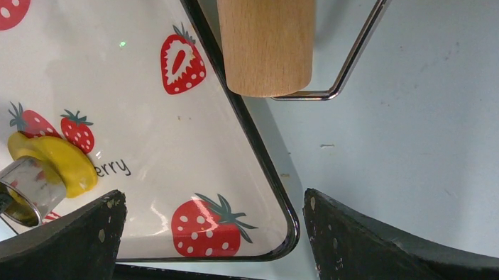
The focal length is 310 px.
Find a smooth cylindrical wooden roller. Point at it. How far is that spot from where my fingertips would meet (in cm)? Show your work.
Where the fingertips would meet: at (213, 194), depth ~ 14.9 cm
Smooth cylindrical wooden roller: at (265, 38), depth ~ 11.9 cm
Ahead = object depth - fingertip depth = 11.9 - 14.9 = -3.0 cm
Right of the fingertips ~ 2.0 cm
Down from the fingertips ~ -6.4 cm
Straight-line distance = sqrt(ahead**2 + right**2 + down**2) = sqrt((-3.0)**2 + 2.0**2 + (-6.4)**2) = 7.3 cm
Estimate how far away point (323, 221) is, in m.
0.12
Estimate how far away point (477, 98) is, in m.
0.14
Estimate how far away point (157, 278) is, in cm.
36.4
